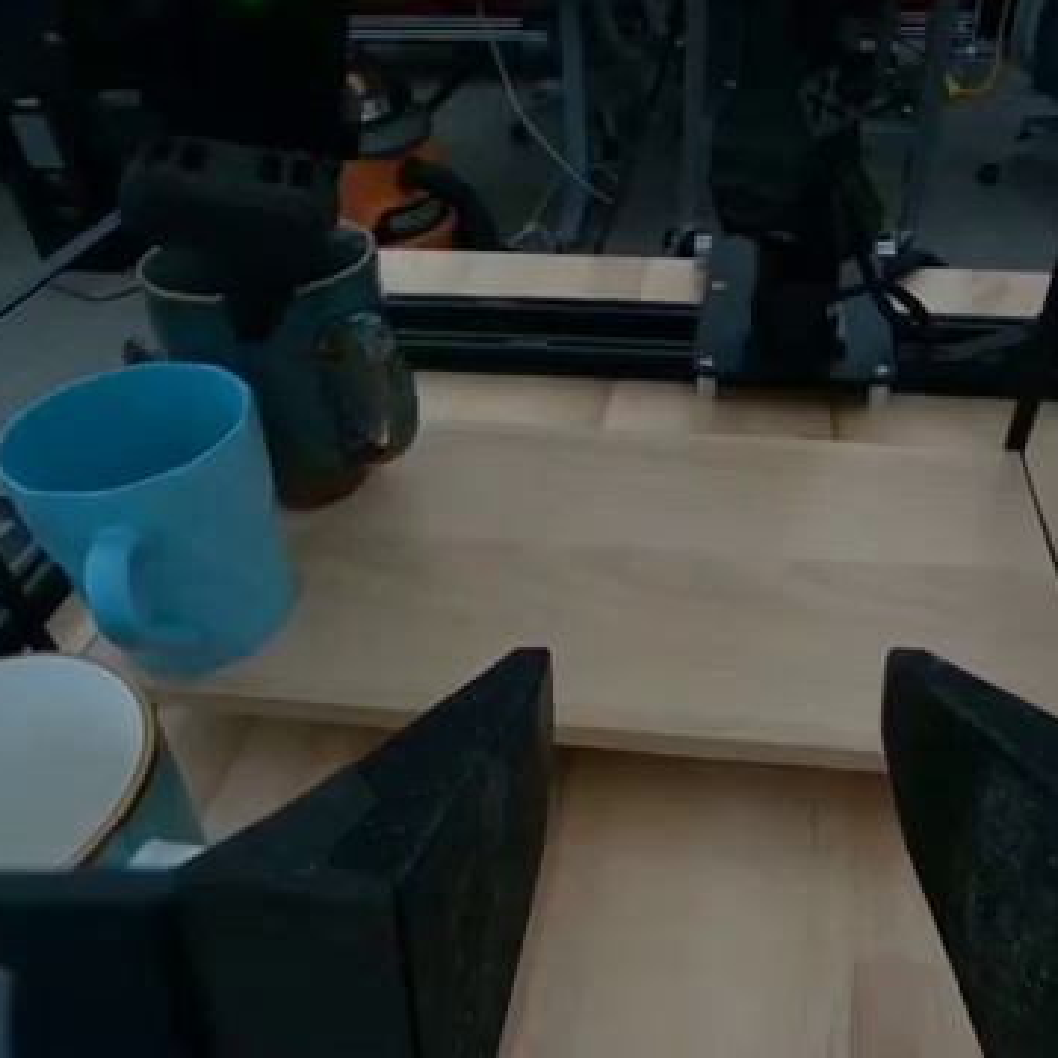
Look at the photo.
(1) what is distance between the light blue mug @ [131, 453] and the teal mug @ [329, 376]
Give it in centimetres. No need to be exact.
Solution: about 8 cm
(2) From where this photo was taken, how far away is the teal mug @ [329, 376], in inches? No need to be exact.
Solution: about 15 in
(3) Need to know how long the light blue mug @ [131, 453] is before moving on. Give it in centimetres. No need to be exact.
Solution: about 12 cm
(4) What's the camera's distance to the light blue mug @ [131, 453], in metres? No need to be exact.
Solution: about 0.37 m
